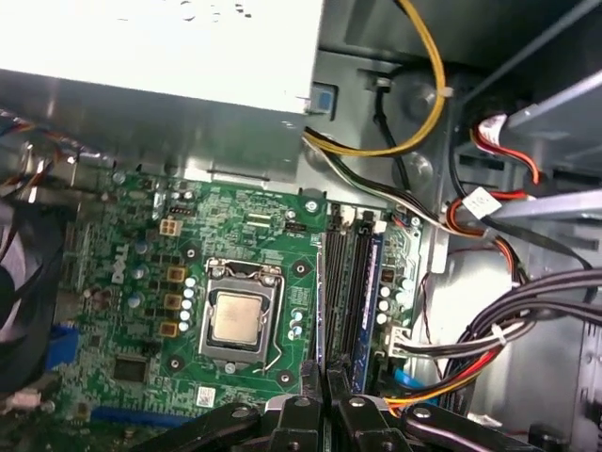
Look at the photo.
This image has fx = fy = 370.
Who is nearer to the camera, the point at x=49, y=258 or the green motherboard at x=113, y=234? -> The point at x=49, y=258 is nearer.
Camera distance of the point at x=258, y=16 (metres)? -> I'd say 0.115 metres.
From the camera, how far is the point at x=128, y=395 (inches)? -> Estimated at 9.8 inches.
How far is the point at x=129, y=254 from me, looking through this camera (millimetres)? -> I'd estimate 252 millimetres.
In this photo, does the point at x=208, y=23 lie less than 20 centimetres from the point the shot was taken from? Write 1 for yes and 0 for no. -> 1
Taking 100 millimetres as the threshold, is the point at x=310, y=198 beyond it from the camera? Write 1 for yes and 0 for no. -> 1
